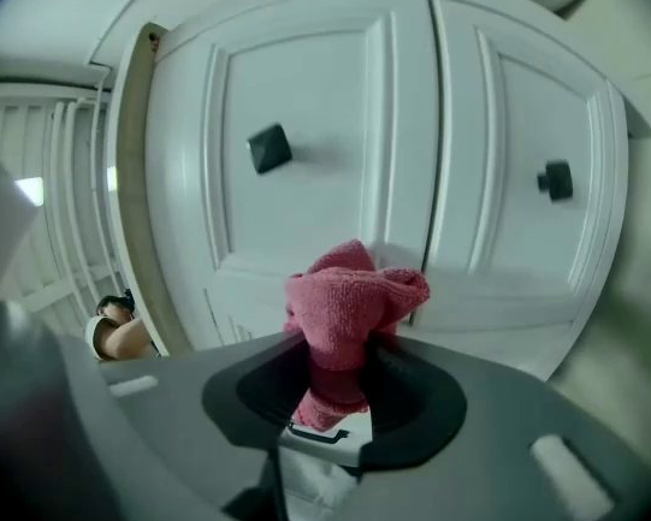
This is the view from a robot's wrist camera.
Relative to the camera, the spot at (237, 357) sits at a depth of 3 inches.
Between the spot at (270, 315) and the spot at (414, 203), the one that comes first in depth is the spot at (414, 203).
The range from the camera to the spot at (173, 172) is 6 inches.
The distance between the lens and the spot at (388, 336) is 4 inches.
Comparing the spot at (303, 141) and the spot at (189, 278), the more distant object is the spot at (189, 278).
